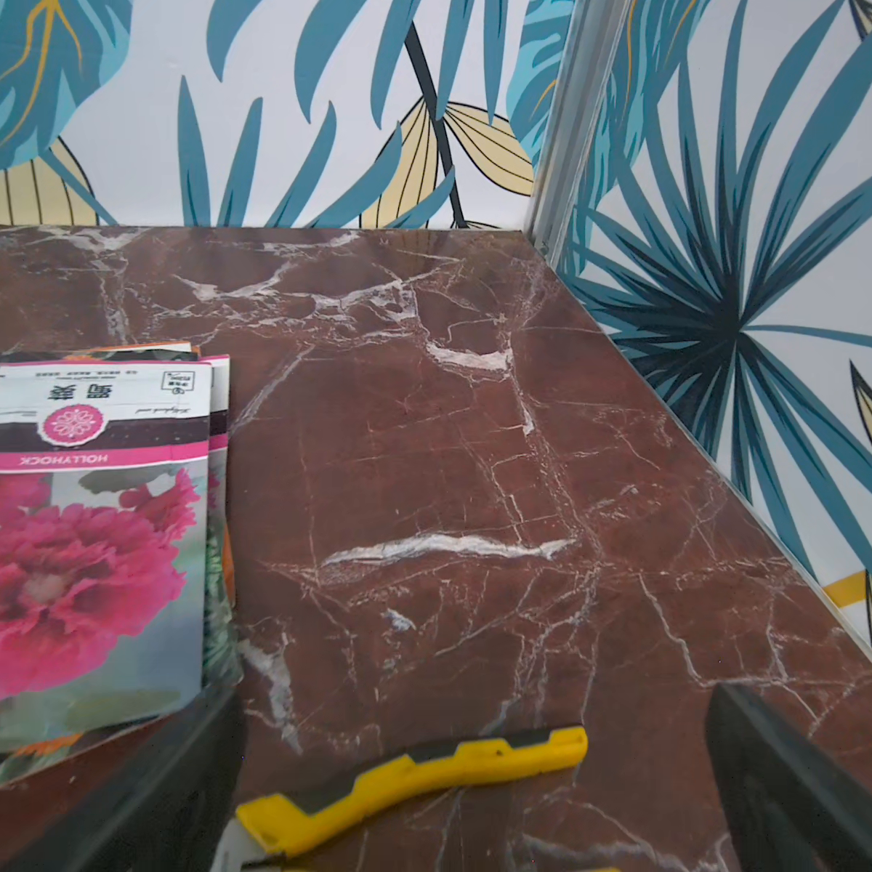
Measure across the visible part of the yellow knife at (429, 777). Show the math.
Actual size ≈ 11.8 cm
Opposite edges: (250, 836), (582, 728)
Size in the image = √((582 - 250)² + (836 - 728)²) = 349 px
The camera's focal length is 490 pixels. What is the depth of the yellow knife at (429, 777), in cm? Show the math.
Distance from the camera = focal length × actual size / size in the image = 490 × 11.8 / 349 = 16.6 cm
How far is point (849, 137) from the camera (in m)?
0.276
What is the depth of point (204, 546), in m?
0.209
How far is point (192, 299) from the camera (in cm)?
35.2
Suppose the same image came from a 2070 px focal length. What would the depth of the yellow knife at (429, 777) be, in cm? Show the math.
Distance from the camera = focal length × actual size / size in the image = 2070 × 11.8 / 349 = 70.0 cm
